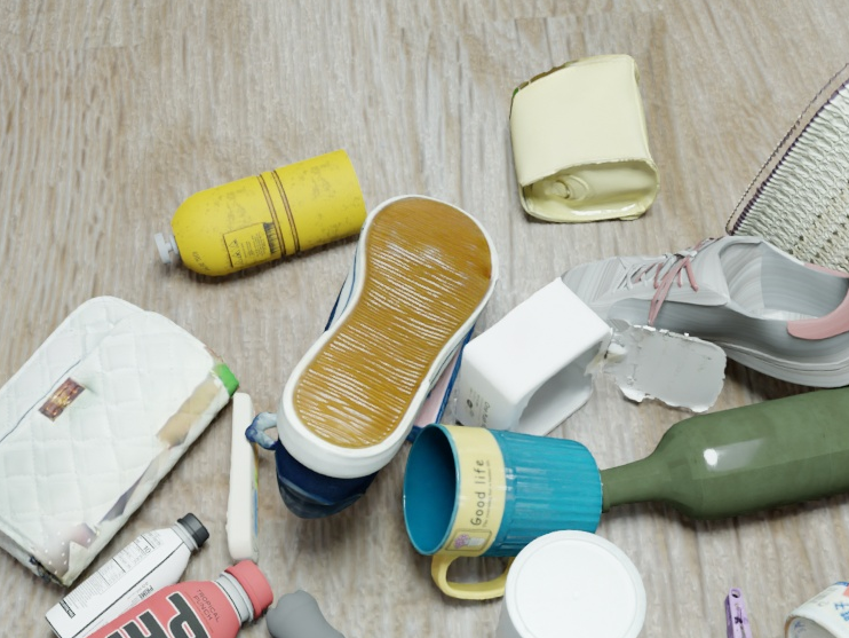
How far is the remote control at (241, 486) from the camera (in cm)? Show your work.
Opposite edges: (241, 391), (241, 560)
True span parallel to the image plane ≈ 11.9 cm
Span in the image = 560 - 391 = 169 px
Focal length ≈ 1050 px
Depth = focal length × true span / span in the image = 1050 × 11.9 / 169 = 73.9 cm
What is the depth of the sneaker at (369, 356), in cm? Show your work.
Opposite edges: (461, 209), (288, 509)
True span parallel to the image plane ≈ 24.1 cm
Span in the image = √((461 - 288)² + (509 - 209)²) = 346 px
Depth = focal length × true span / span in the image = 1050 × 24.1 / 346 = 73.1 cm
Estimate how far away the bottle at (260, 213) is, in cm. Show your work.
Opposite edges: (157, 250), (361, 189)
True span parallel to the image plane ≈ 17.1 cm
Span in the image = √((361 - 157)² + (250 - 189)²) = 213 px
Depth = focal length × true span / span in the image = 1050 × 17.1 / 213 = 84.3 cm
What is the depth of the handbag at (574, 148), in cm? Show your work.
Opposite edges: (584, 58), (584, 221)
True span parallel to the image plane ≈ 13.4 cm
Span in the image = 221 - 58 = 163 px
Depth = focal length × true span / span in the image = 1050 × 13.4 / 163 = 86.3 cm
